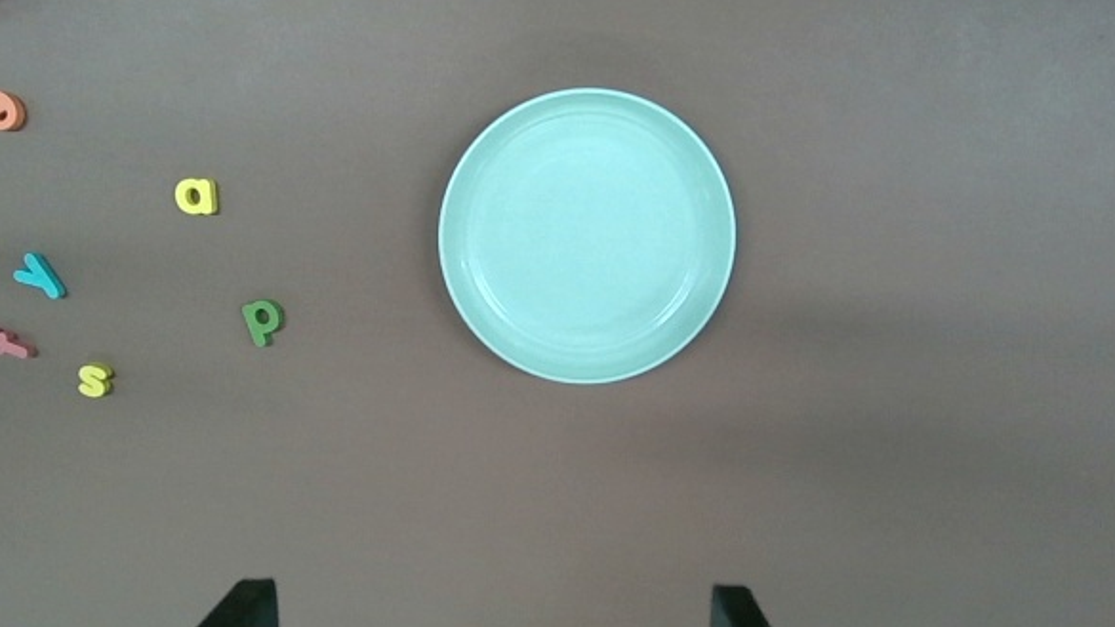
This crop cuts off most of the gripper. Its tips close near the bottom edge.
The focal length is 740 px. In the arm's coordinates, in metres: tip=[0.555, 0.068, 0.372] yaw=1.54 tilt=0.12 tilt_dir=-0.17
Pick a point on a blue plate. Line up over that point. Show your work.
Blue plate: pixel (589, 216)
Going straight down, the gripper lands at: (538, 294)
Gap right in the image ≈ 0.036 m
Gap up in the image ≈ 0.055 m
Image right, in the arm's axes = (cos(yaw), sin(yaw)) = (cos(1.54), sin(1.54)) = (0.031, 1.000)
Image up, in the arm's axes = (-sin(yaw), cos(yaw)) = (-1.000, 0.031)
Move = gap right × image right + gap up × image up = 0.036 × (0.031, 1.000) + 0.055 × (-1.000, 0.031) = (-0.054, 0.038) m
Goal = tip + move = (0.555, 0.068) + (-0.054, 0.038) = (0.501, 0.106) m
Length of the move = √((-0.054)² + 0.038²) = 0.066 m
Lined up already (within 0.02 m)? 0.066 ≥ 0.02, so no
